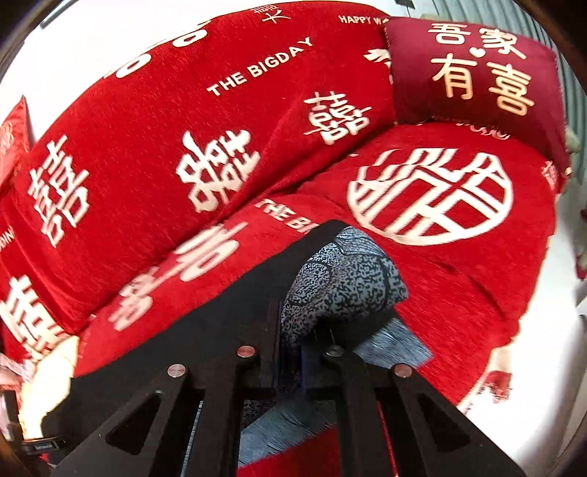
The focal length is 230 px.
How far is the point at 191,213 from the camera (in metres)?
0.448

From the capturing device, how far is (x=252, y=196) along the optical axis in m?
0.481

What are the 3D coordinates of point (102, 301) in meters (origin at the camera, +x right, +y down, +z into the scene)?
(-0.497, 0.136, 0.429)

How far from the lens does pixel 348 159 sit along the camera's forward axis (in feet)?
1.572

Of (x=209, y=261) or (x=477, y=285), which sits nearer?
(x=477, y=285)

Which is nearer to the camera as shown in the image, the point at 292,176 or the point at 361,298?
the point at 361,298

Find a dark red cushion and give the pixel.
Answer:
(477,73)

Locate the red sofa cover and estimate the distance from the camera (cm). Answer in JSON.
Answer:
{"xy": [459, 279], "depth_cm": 21.0}

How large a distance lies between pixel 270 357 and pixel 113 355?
401mm

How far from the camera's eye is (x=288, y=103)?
437mm

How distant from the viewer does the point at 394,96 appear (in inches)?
18.72

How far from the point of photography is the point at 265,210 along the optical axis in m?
0.441

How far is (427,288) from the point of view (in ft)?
0.707

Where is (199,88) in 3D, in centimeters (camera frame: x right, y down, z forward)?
(-20.2, -35.7, 37.4)

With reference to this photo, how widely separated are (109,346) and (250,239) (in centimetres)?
36.0

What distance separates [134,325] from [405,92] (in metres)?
0.850

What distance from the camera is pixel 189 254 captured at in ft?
1.425

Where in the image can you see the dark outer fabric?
(206, 330)

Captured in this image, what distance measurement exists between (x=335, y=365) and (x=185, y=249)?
45.9 centimetres
